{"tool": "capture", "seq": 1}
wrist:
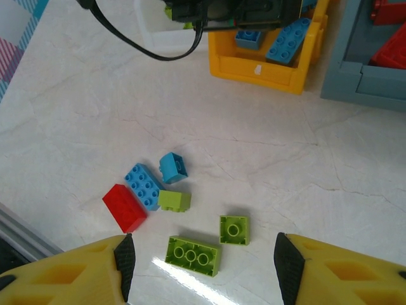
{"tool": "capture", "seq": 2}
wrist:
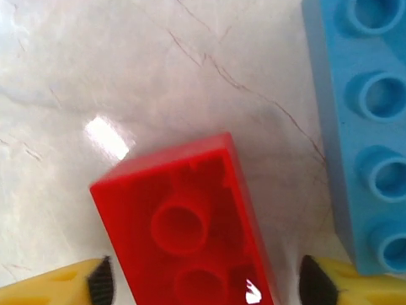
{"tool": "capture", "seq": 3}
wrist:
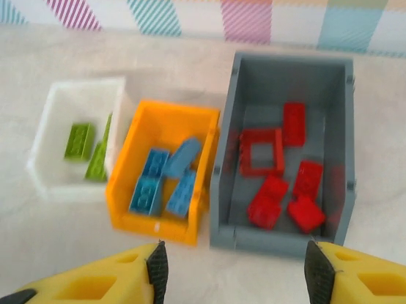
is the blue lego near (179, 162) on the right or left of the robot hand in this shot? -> Left
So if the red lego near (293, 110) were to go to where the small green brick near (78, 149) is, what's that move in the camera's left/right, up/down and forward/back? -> 339mm to the left, 61mm down and 4mm forward
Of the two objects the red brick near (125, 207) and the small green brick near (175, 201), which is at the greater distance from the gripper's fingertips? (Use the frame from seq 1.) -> The red brick
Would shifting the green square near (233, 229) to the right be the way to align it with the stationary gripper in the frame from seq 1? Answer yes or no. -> No
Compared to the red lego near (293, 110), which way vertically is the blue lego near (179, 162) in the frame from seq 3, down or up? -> Down
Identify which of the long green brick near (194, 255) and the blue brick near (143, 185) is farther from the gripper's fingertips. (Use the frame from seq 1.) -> The blue brick
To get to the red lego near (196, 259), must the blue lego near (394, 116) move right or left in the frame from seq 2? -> Left
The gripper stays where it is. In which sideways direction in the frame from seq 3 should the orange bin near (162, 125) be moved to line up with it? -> Right
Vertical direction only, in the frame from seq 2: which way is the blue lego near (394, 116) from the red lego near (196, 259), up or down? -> Up
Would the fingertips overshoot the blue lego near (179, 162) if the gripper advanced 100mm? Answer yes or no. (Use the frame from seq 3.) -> No
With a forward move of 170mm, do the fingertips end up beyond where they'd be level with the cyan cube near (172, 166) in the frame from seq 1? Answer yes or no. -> No
